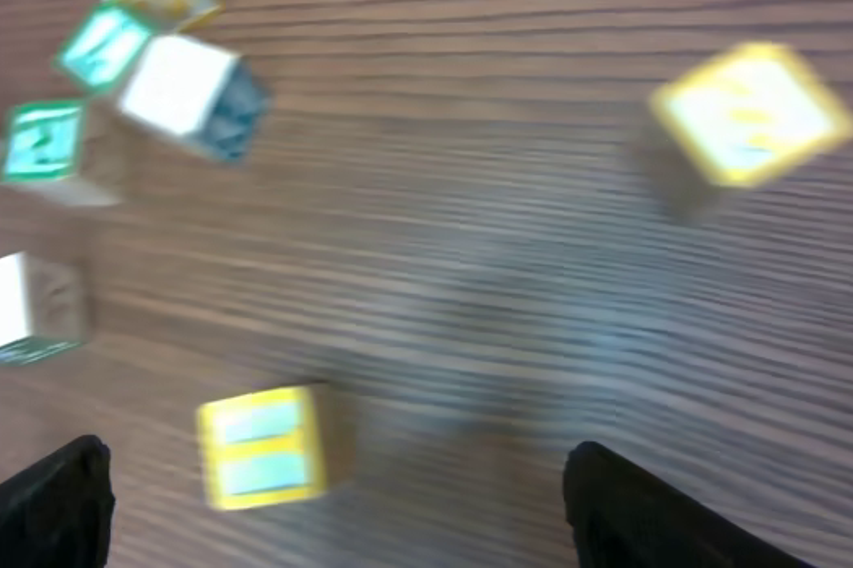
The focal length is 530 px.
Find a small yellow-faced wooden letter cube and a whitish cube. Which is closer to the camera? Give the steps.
Small yellow-faced wooden letter cube: pixel (262, 448), depth ≈ 14.4 cm
Whitish cube: pixel (8, 305), depth ≈ 17.8 cm
Depths: 14.4 < 17.8
Answer: small yellow-faced wooden letter cube
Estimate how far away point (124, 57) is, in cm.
18.5
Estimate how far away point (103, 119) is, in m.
0.196
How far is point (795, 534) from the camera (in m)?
0.137
